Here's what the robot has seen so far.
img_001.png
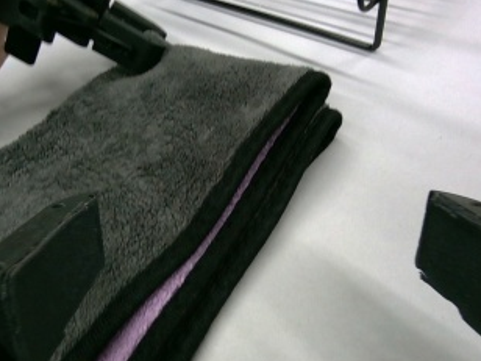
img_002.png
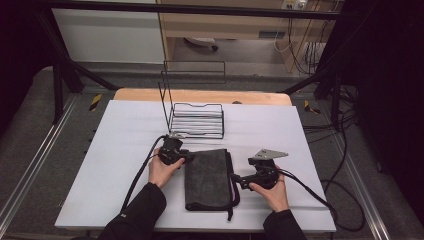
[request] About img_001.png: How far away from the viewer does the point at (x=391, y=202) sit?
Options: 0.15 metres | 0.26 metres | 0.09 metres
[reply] 0.15 metres
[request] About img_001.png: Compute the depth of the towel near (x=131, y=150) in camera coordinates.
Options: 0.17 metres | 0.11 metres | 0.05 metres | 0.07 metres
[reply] 0.17 metres
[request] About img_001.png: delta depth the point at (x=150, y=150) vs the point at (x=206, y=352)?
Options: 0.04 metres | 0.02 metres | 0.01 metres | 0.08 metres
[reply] 0.04 metres
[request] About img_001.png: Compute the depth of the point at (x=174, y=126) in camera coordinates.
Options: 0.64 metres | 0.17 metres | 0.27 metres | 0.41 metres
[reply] 0.17 metres
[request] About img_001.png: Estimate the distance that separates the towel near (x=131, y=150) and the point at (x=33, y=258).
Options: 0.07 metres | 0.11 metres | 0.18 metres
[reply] 0.11 metres
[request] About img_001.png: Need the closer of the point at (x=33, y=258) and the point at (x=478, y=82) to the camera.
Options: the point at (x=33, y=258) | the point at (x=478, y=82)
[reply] the point at (x=33, y=258)
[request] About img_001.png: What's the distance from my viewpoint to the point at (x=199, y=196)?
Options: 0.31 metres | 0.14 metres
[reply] 0.14 metres
